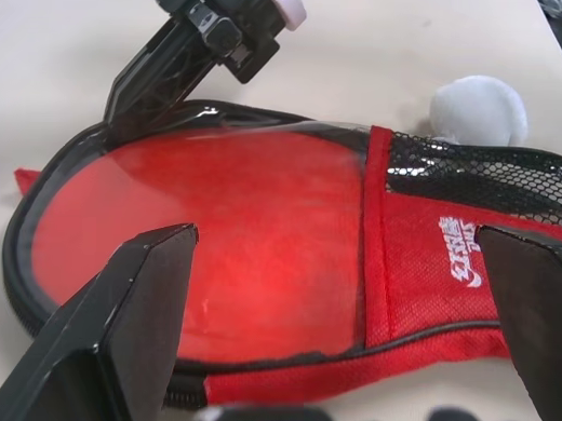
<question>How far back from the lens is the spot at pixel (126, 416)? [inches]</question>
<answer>2.6 inches</answer>
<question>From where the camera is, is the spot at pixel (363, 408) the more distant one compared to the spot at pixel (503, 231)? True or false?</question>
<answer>true</answer>
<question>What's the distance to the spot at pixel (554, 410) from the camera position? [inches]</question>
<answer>2.8 inches</answer>
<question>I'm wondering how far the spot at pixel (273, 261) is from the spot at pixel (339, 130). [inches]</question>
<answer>3.7 inches</answer>
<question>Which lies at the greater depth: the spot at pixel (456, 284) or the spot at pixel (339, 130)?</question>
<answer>the spot at pixel (339, 130)</answer>
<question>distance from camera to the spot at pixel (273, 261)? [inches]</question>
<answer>7.1 inches</answer>
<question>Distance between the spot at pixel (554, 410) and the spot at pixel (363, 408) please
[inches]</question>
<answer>3.4 inches</answer>
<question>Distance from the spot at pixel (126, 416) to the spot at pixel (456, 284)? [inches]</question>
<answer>5.2 inches</answer>
